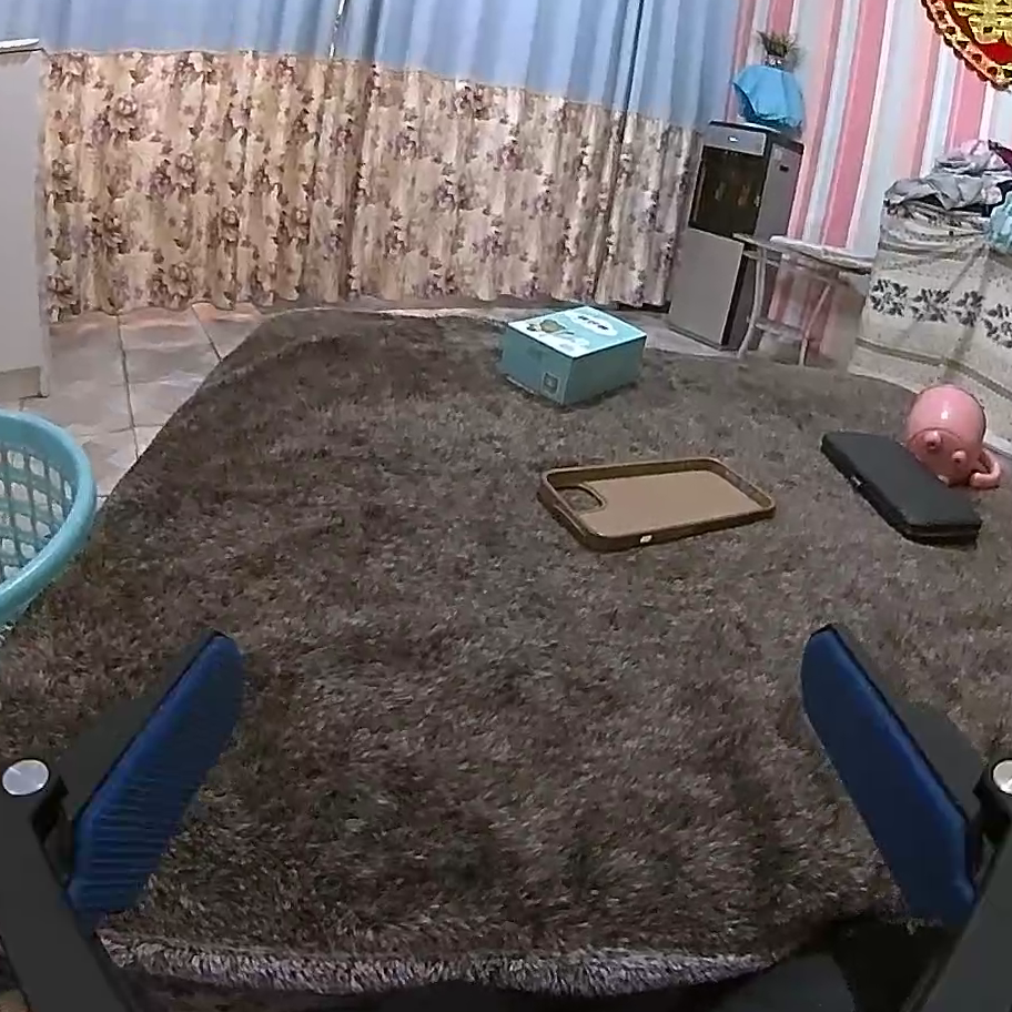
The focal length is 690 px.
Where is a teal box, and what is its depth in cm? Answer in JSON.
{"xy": [572, 354], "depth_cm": 52.9}
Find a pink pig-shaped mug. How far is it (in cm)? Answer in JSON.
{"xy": [952, 437], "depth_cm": 51.1}
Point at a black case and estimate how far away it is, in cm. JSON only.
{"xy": [902, 487], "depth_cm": 48.1}
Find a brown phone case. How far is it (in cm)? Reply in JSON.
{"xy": [658, 502], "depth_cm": 43.1}
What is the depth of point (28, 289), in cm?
140.7
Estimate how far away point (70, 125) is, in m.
1.714
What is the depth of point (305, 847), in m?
0.186
